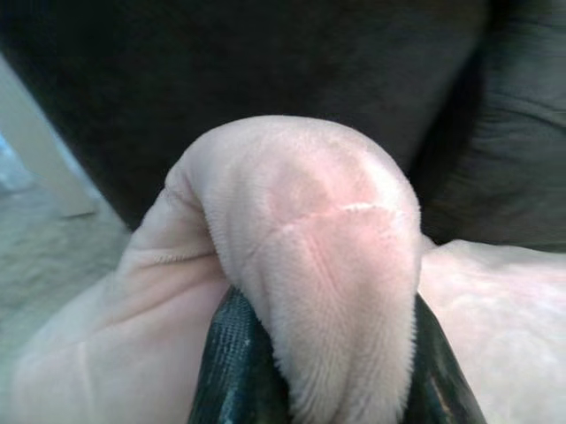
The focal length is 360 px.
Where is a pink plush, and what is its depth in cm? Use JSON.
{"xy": [289, 209], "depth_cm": 6.1}
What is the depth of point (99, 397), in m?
0.104
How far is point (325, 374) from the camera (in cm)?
5.5
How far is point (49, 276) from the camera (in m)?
0.515
